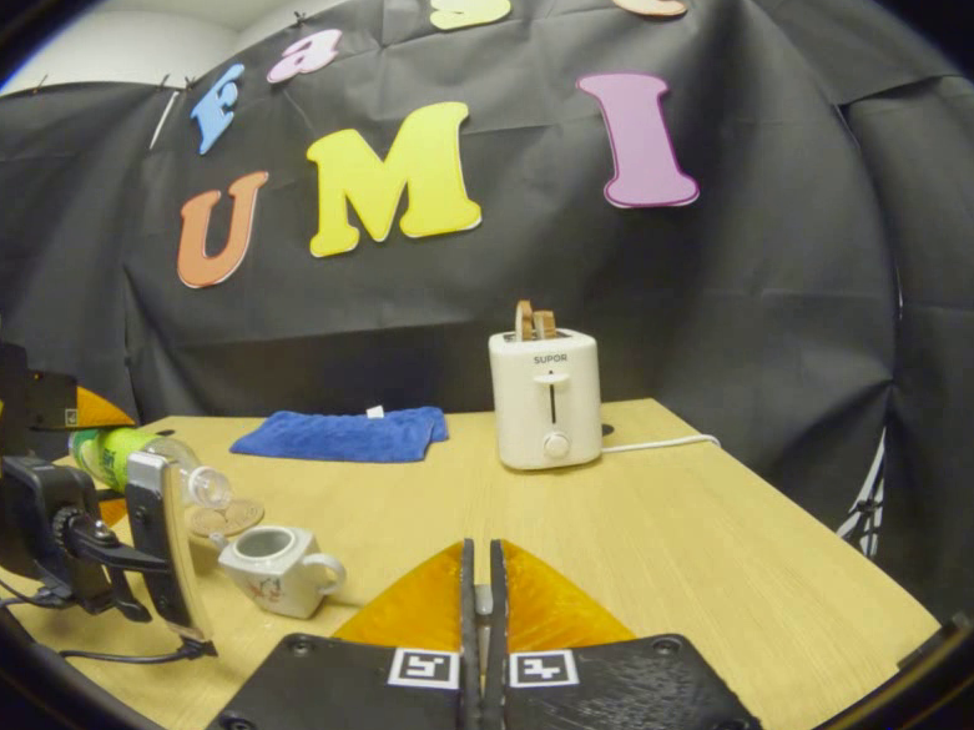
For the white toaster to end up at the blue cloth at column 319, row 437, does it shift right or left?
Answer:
Left.
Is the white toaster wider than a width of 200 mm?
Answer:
No.
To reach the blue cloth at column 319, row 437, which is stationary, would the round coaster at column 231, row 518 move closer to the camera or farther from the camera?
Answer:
Farther.
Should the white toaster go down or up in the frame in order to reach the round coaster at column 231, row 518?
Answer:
Down.
